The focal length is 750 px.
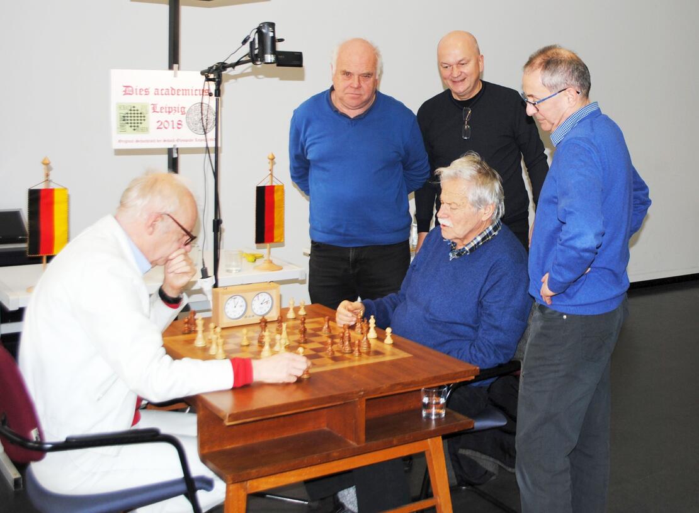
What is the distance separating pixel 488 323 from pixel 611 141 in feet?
2.30

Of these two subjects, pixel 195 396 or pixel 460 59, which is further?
pixel 460 59

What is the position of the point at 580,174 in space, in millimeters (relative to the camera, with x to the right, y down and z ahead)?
(642, -227, 2076)

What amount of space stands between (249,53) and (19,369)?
5.65 ft

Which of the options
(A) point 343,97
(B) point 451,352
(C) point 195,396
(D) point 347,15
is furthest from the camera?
(D) point 347,15

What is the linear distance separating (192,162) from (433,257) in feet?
7.55

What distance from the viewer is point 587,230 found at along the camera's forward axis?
2.04 m

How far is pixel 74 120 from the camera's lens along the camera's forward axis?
412cm

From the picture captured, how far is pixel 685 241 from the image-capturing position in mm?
7098

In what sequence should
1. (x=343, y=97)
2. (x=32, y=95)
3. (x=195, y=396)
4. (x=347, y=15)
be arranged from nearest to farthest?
(x=195, y=396) < (x=343, y=97) < (x=32, y=95) < (x=347, y=15)

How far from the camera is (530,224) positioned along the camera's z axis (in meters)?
6.04

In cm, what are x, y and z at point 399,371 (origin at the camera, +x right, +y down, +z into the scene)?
(14, 32, 211)

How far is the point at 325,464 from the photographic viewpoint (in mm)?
1979

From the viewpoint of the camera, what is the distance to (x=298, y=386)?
77.1 inches

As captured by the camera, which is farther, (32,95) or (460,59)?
(32,95)

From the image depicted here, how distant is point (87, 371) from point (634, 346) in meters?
4.09

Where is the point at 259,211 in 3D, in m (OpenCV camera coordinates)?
(-0.42, -0.21, 3.50)

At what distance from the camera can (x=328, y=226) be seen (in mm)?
3426

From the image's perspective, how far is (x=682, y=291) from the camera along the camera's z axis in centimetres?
676

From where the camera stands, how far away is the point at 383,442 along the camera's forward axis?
6.64 feet

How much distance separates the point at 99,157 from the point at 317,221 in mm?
1517

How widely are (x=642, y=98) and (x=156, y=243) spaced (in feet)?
18.6

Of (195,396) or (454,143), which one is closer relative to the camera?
(195,396)
